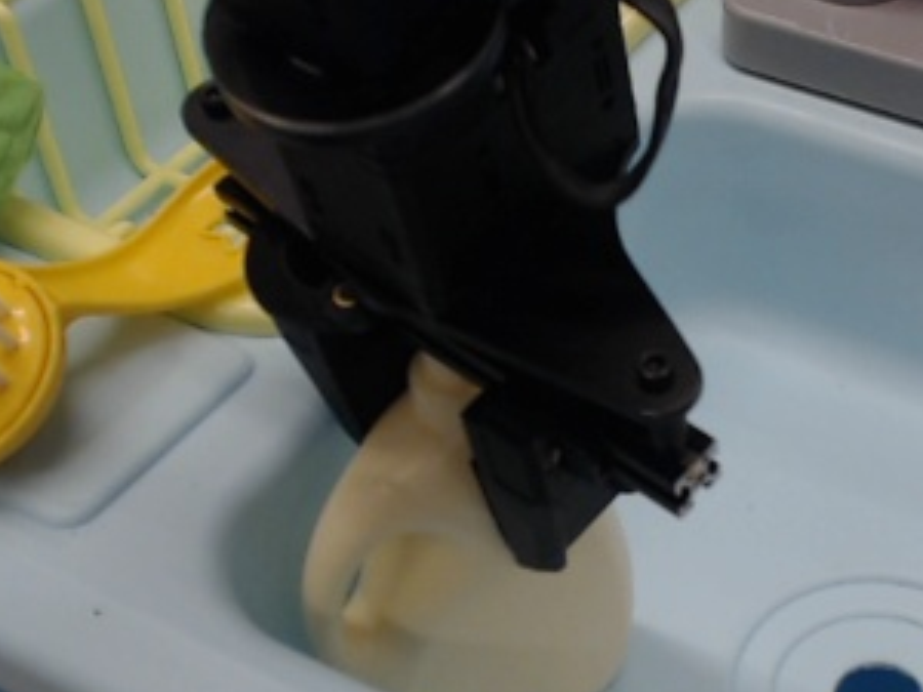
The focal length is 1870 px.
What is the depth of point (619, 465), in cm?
27.7
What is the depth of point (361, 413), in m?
0.324
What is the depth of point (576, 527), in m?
0.318
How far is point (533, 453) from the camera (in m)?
0.275
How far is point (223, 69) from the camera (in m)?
0.237
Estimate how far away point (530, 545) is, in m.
0.304
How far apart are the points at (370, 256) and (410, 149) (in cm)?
2.8
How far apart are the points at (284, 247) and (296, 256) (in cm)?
0.3
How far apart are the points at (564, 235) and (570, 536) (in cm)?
6.3
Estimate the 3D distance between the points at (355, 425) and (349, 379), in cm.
1.2
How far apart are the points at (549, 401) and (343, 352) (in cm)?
5.1
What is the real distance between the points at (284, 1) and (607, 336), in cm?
6.5
